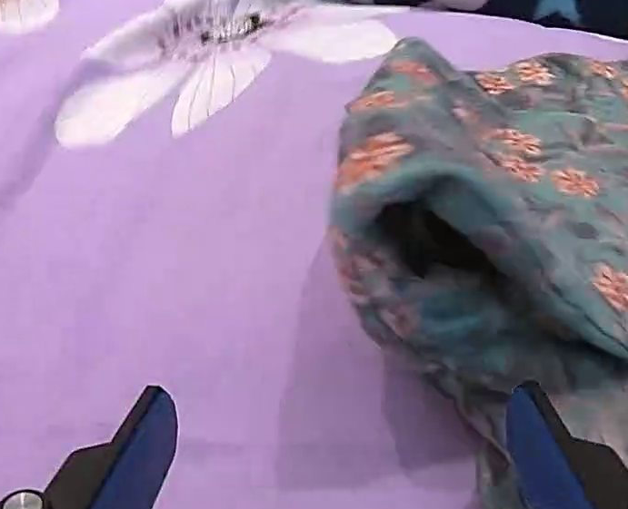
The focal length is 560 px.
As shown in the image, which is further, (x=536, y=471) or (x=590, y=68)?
(x=590, y=68)

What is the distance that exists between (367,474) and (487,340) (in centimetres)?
4.7

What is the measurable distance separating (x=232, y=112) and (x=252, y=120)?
15mm

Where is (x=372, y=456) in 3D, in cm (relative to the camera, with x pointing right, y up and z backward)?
(1.5, -5.3, -13.8)

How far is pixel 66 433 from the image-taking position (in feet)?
0.492

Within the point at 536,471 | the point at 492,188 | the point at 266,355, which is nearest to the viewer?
the point at 536,471

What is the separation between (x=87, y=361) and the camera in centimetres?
16.8

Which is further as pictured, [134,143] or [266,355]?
[134,143]

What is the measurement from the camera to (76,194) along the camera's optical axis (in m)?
0.231

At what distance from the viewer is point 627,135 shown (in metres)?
0.208

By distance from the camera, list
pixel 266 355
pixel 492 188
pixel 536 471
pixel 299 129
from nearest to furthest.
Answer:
1. pixel 536 471
2. pixel 492 188
3. pixel 266 355
4. pixel 299 129

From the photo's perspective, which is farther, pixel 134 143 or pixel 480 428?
pixel 134 143

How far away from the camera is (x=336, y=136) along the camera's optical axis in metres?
0.234

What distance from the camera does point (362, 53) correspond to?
28.5 centimetres

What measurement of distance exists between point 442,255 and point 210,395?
76mm

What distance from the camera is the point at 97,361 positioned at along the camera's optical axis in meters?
0.168

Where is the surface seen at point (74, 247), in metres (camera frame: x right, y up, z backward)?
(-0.095, 0.003, -0.207)

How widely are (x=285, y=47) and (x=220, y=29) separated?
0.084 metres

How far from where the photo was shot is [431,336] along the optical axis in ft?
0.452

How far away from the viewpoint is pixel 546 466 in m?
0.088

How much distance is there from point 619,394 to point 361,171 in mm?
95

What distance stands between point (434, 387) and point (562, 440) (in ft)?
0.208

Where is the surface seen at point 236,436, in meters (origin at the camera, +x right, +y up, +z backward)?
(-0.021, -0.050, -0.146)
